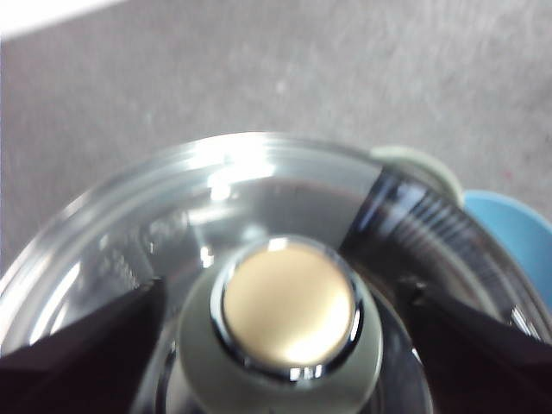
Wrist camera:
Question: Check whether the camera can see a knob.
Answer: Yes

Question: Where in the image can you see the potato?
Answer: I don't see a potato.

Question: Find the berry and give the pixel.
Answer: The camera can't see the berry from here.

